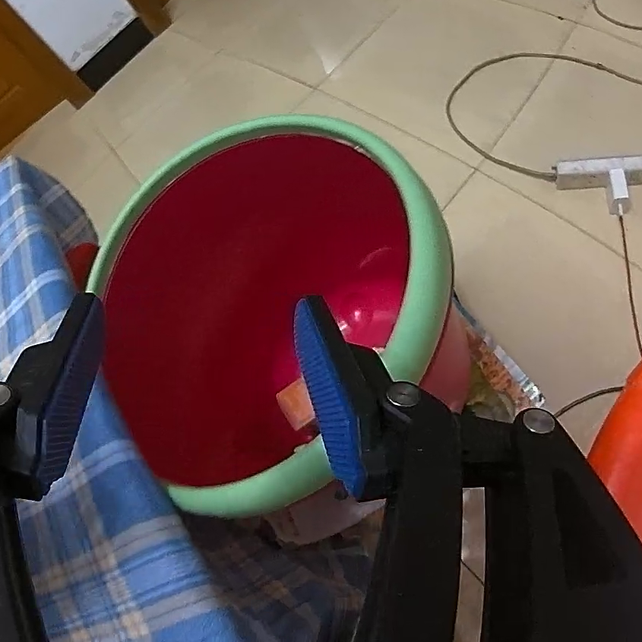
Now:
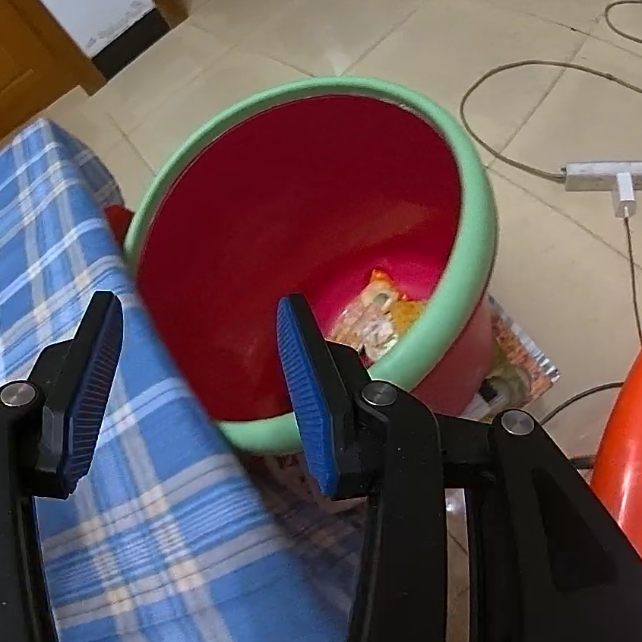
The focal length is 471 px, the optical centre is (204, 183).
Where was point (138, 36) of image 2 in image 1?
[122, 46]
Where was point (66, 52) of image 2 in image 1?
[50, 67]
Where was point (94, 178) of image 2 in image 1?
[64, 214]
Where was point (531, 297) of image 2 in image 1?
[524, 302]
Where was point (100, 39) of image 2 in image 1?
[84, 52]
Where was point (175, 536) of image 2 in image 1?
[123, 588]
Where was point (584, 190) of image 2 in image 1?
[577, 188]
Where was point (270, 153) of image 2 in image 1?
[227, 193]
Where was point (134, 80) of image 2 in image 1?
[120, 91]
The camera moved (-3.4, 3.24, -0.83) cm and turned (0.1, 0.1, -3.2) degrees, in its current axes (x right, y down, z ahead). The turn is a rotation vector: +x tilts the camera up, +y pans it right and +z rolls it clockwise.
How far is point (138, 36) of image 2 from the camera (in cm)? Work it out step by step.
Same point in image 1: (122, 46)
Lens distortion: too large to triangulate
Estimated depth ≈ 189.8 cm
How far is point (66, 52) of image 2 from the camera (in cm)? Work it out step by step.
Same point in image 1: (50, 67)
Lens distortion: too large to triangulate
Estimated depth ≈ 181.6 cm
